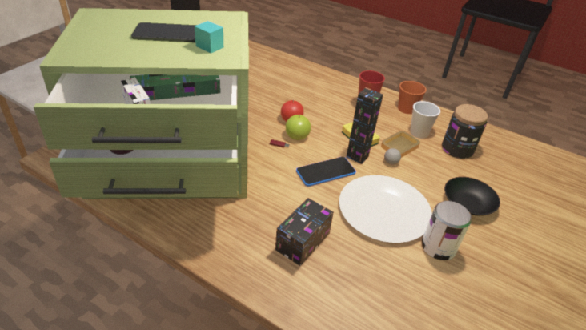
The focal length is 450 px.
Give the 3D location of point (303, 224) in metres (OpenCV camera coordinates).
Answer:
(0.022, 0.121, 0.925)

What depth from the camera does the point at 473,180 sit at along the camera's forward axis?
3.726 feet

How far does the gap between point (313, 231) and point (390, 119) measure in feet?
1.888

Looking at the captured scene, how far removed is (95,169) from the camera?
818 millimetres

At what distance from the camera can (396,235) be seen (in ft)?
3.284

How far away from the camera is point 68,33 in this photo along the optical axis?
904 mm

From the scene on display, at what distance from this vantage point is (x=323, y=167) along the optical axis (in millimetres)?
1158

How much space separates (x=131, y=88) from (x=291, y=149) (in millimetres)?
501

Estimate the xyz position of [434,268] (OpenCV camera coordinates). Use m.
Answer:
(0.293, 0.215, 0.957)

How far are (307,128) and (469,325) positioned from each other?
604 mm

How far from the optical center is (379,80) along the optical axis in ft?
4.413

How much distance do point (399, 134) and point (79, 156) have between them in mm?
827

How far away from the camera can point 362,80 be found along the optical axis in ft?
4.274

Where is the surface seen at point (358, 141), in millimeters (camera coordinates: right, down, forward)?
(165, -60, 1156)

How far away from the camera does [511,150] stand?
1.282m

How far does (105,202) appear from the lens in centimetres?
102.5

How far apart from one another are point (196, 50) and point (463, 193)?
71.9cm

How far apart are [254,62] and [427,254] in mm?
903
